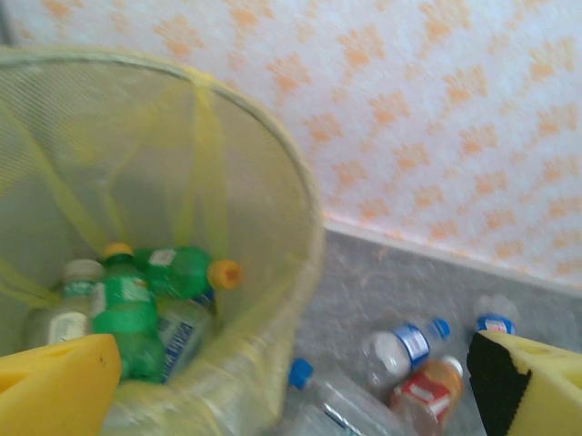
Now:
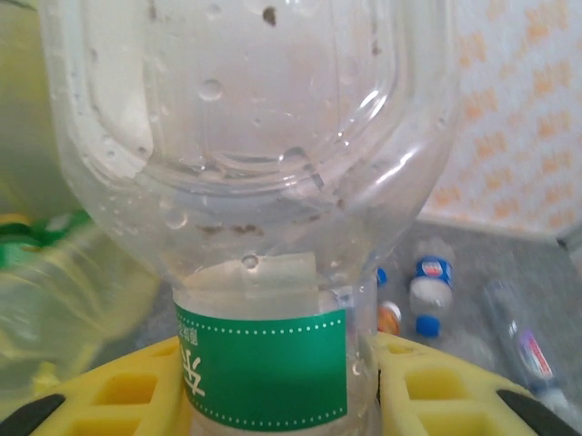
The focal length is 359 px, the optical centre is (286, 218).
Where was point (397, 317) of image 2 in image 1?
[460, 374]
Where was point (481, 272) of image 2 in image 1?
[541, 331]
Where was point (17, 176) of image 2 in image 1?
[132, 213]
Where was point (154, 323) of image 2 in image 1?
hidden
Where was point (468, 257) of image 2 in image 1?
[528, 314]
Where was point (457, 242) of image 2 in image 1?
[517, 297]
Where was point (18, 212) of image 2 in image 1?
[125, 242]
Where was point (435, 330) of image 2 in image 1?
hidden
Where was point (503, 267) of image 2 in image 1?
[564, 329]
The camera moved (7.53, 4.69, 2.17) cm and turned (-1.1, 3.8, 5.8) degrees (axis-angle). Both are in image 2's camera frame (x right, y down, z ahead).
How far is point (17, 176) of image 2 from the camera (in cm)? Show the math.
In image 1: (132, 213)
Lens distortion: small
Corrected for the turn = (132, 213) rotated by (1.1, -3.8, -5.8) degrees = (103, 223)
Disparity in x = 103 - 17 = 86 px
Pixels from centre = 103 - 286 = -183 px
Depth = (focal length · move right - pixels from centre · move ahead) / disparity = (359 · 7.53 - (-183) · 2.17) / 86 = (2703.27 - (-397.11)) / 86 = 3100.38 / 86 = 36.1 cm
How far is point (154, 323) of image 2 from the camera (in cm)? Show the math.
In image 1: hidden, so can't triangulate
Estimated depth ≈ 41.9 cm
